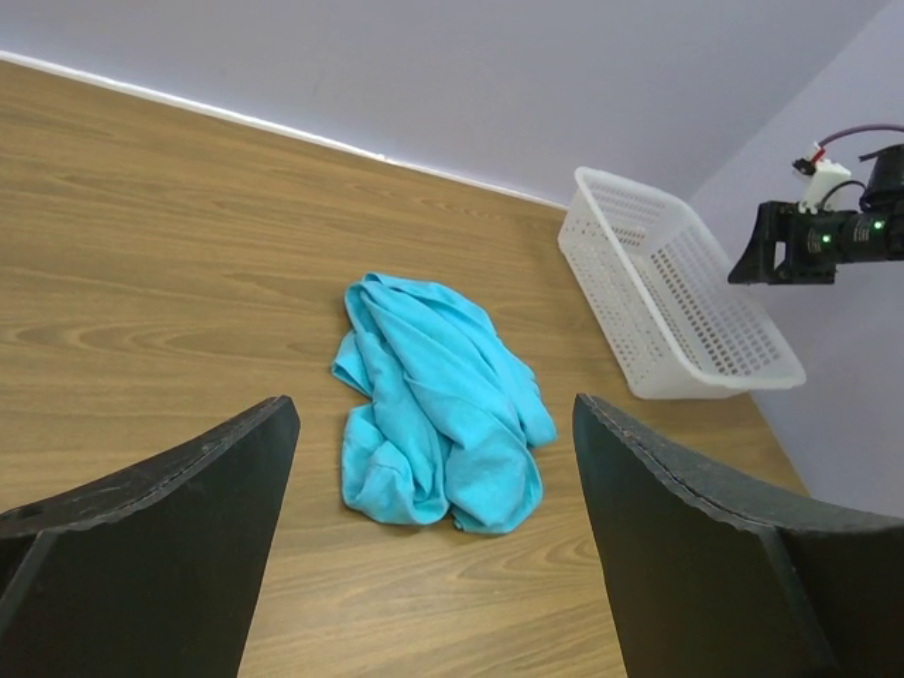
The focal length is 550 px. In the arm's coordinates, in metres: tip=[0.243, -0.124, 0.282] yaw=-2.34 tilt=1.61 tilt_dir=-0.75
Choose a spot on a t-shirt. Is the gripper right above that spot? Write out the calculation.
T-shirt: pixel (424, 367)
Spot straight below the gripper: (236, 642)
Gap right in the picture ≈ 0.091 m
Gap up in the picture ≈ 0.206 m
Picture right, in the arm's axes = (cos(yaw), sin(yaw)) = (cos(-2.34), sin(-2.34)) = (-0.696, -0.718)
Picture up, in the arm's axes = (-sin(yaw), cos(yaw)) = (0.718, -0.696)
Move = gap right × picture right + gap up × picture up = 0.091 × (-0.696, -0.718) + 0.206 × (0.718, -0.696) = (0.085, -0.209) m
Goal = tip + move = (0.243, -0.124) + (0.085, -0.209) = (0.328, -0.333) m
Distance to move = √(0.085² + (-0.209)²) = 0.226 m
Lined up (within 0.02 m)? 0.226 ≥ 0.02, so no
